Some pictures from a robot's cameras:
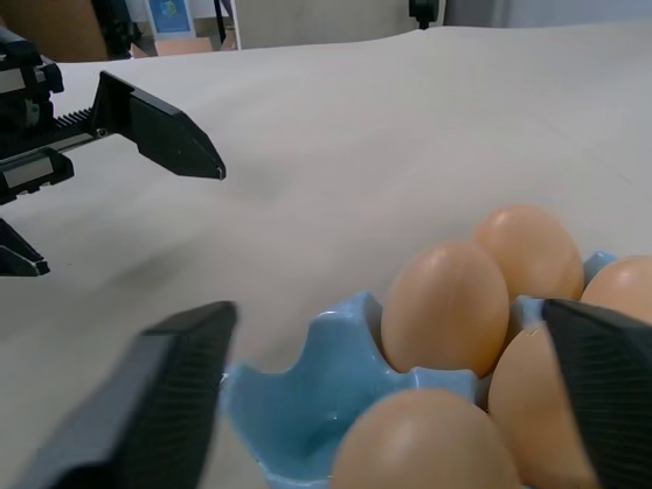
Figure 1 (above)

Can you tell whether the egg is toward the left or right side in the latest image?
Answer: right
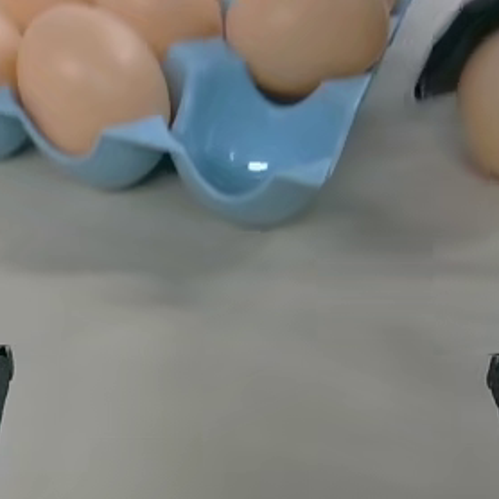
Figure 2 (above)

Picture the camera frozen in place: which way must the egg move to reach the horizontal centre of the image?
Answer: right
